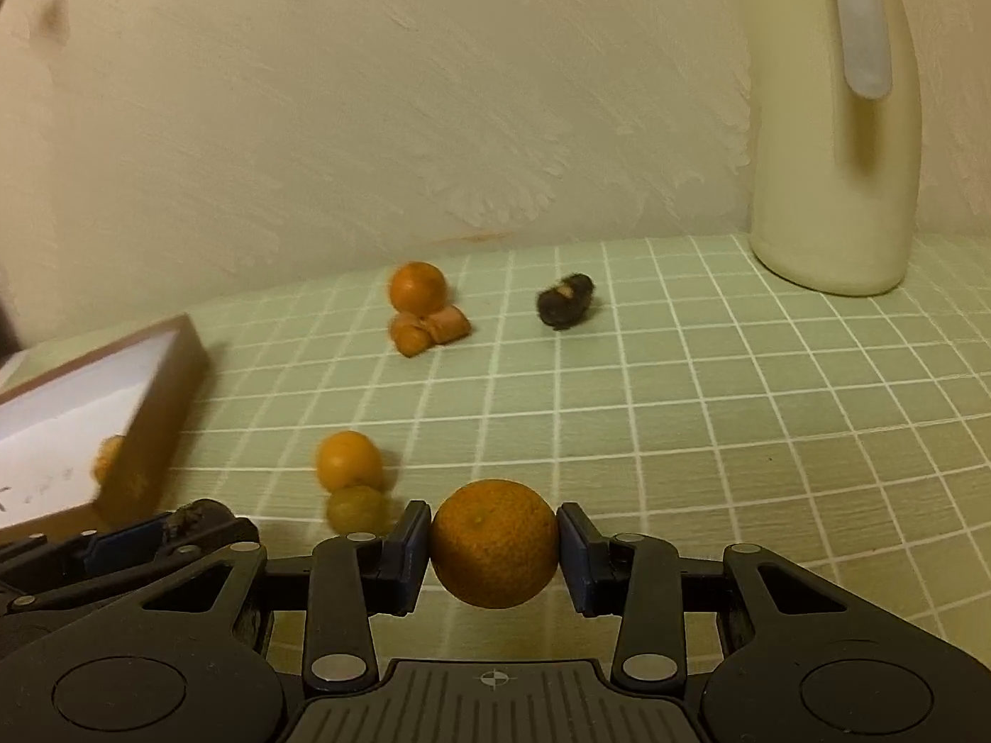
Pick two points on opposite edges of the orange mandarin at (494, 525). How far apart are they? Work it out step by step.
Physical size ≈ 3.3 cm
Edge pixels: (494, 479), (494, 610)
Size in the image = 610 − 479 = 131 px
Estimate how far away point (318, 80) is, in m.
0.384
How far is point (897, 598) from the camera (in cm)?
14.9
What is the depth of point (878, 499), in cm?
18.6
